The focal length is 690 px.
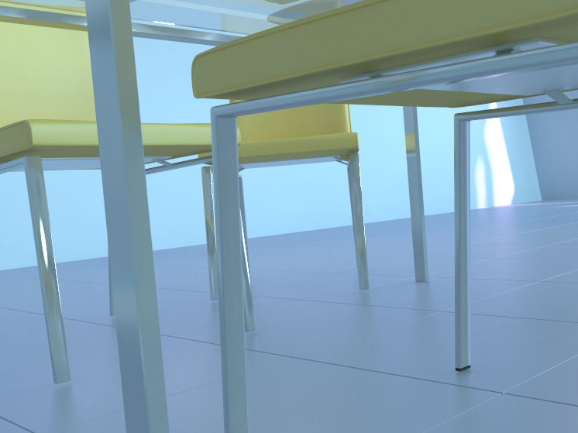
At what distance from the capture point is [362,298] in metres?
1.53

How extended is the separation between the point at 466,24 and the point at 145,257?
0.25m

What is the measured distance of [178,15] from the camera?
48.8 inches

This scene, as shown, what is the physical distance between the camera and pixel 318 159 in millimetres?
1804

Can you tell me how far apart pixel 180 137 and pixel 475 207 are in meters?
4.76

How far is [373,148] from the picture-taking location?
484 cm

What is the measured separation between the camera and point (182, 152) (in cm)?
127

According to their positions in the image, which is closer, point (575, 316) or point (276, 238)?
point (575, 316)

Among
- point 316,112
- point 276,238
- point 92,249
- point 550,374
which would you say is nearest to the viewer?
point 550,374

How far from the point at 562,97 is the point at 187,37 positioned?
73 centimetres

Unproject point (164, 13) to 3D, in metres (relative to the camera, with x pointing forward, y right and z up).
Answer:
(1.22, -0.22, 0.36)

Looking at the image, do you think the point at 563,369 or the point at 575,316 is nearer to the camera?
the point at 563,369

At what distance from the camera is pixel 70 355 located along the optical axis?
119 centimetres

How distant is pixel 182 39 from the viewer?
125cm

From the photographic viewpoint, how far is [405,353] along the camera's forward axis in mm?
996

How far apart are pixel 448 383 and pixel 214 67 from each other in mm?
481

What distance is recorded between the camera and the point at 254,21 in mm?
1316

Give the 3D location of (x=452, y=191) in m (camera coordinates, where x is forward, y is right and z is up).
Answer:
(5.39, 1.29, 0.20)

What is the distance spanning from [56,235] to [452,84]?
3078mm

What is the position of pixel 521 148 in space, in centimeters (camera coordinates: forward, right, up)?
(614, 209, 61)

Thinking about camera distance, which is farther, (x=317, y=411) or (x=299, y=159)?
(x=299, y=159)

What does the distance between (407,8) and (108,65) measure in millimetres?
196

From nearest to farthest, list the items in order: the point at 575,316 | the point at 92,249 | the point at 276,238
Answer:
1. the point at 575,316
2. the point at 92,249
3. the point at 276,238
